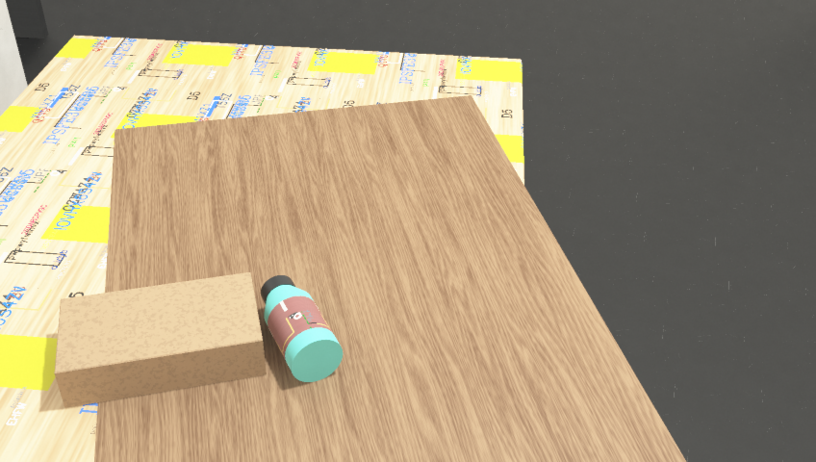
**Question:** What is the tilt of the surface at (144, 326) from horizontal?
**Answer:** 0°

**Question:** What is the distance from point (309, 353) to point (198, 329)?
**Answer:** 9.1 cm

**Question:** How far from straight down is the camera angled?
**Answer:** 53°

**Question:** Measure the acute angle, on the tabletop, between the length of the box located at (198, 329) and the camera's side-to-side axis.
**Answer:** 14°

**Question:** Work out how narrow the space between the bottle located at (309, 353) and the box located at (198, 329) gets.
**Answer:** 0.5 cm

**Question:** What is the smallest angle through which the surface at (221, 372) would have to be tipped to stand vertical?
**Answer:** 0°

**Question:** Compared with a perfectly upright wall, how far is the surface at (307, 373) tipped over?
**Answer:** 0°

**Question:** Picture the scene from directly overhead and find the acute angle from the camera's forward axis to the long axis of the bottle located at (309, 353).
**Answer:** 26°

